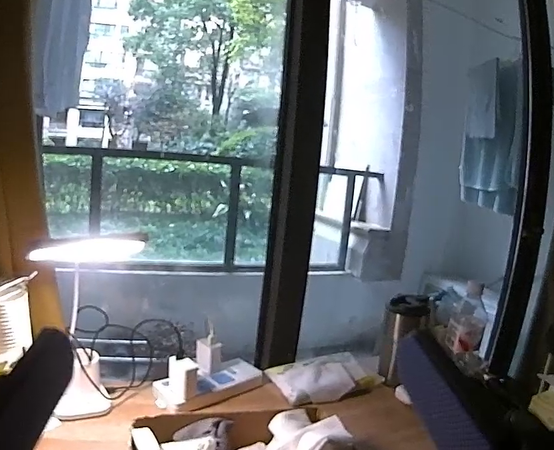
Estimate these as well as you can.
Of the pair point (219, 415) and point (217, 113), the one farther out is point (217, 113).
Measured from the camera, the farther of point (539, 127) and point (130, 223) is point (539, 127).
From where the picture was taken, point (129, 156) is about 70.4 centimeters away.
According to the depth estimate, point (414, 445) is 54.2 centimeters from the camera.
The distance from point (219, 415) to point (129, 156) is 47.4 centimeters.
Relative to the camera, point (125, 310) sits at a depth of 75.2 centimeters.
